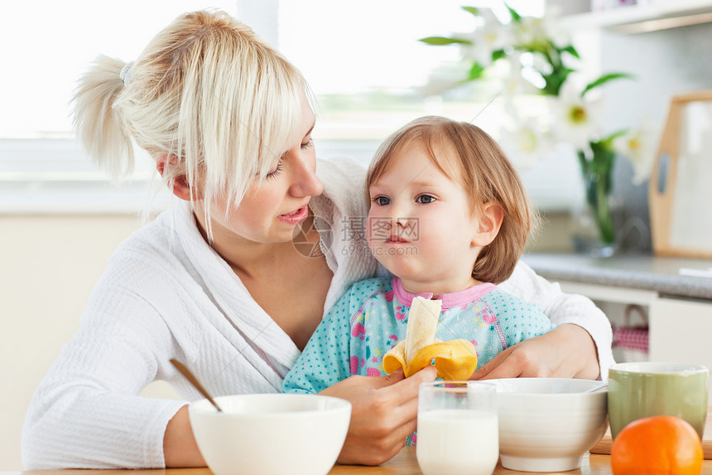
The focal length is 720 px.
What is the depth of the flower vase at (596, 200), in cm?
253.1
